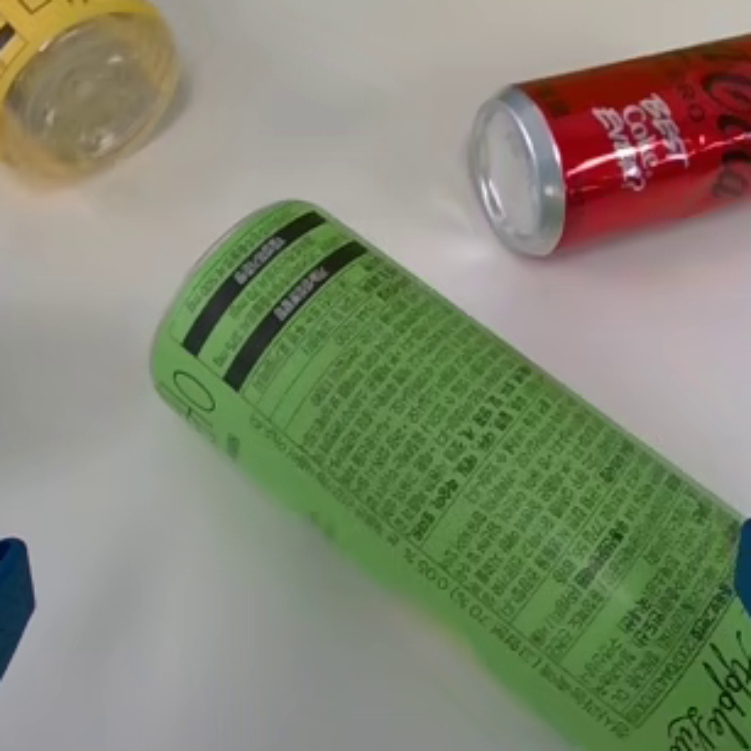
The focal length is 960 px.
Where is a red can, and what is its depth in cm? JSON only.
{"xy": [549, 165], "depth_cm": 26.5}
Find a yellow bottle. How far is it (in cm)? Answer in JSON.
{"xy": [45, 50], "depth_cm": 25.3}
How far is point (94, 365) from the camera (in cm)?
27.0
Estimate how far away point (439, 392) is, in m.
0.21
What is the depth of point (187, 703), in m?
0.23
